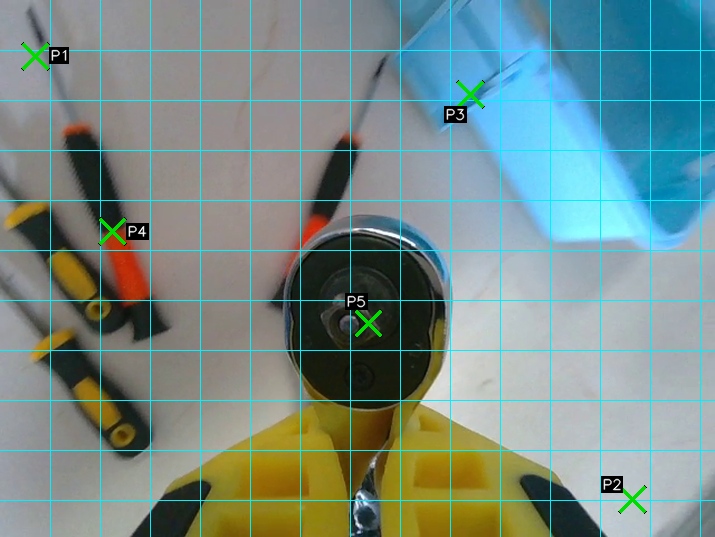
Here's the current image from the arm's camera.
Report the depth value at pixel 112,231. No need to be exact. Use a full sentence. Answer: The distance from the camera to pixel 112,231 is 7 inches.
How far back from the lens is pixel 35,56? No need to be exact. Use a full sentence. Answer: Pixel 35,56 has a depth from the camera of 7 inches.
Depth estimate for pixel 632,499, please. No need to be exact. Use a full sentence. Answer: Along the camera's viewing axis, pixel 632,499 is 12 inches out.
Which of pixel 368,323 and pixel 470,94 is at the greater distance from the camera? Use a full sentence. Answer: Between pixel 368,323 and pixel 470,94, the greater distance from the camera belongs to pixel 470,94.
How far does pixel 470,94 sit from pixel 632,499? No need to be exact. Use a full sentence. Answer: distance from pixel 632,499 to pixel 470,94 is roughly 11 inches
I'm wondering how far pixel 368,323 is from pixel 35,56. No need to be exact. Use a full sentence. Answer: The direct distance between pixel 35,56 and pixel 368,323 works out to 8 inches.
